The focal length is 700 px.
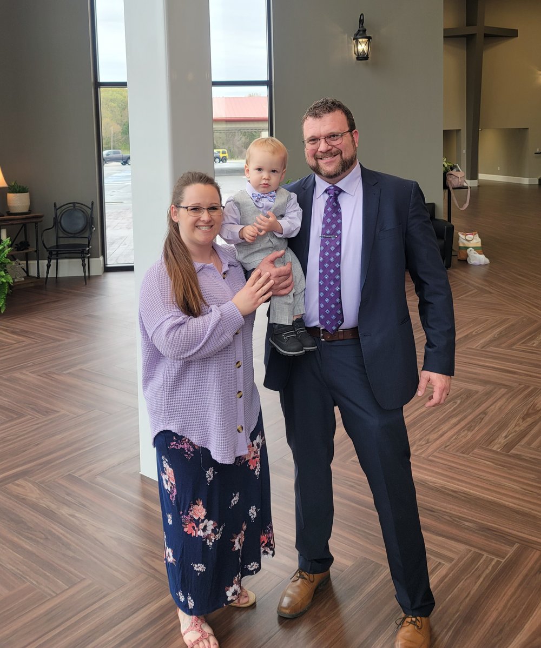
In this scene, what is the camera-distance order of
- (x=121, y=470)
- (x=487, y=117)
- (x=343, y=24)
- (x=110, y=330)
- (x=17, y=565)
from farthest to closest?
1. (x=487, y=117)
2. (x=343, y=24)
3. (x=110, y=330)
4. (x=121, y=470)
5. (x=17, y=565)

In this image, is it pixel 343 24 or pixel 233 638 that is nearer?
pixel 233 638

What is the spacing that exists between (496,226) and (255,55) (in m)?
5.48

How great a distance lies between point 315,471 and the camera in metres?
2.46

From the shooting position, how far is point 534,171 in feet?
70.2

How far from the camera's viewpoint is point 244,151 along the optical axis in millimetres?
10047

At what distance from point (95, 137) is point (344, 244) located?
307 inches

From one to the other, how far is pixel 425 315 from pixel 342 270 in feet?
1.04

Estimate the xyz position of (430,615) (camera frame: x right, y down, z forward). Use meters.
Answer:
(0.56, 1.02, 2.44)

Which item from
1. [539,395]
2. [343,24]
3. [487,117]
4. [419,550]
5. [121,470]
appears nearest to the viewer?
[419,550]

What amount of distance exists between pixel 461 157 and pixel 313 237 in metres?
19.8

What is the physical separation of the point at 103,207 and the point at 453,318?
8.02 metres

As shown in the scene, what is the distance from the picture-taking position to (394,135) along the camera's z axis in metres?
9.22

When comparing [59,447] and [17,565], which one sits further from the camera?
[59,447]

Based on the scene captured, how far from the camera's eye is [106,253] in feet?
32.1

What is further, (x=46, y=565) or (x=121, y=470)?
(x=121, y=470)

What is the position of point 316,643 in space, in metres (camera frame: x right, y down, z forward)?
(0.15, 1.07, 2.34)

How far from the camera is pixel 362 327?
219cm

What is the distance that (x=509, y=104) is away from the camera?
20672mm

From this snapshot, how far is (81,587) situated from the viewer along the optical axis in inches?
106

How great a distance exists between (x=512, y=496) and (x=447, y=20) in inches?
718

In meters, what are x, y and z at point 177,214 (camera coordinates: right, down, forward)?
(-0.28, -0.33, 2.10)

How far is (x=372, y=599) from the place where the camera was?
8.41 ft
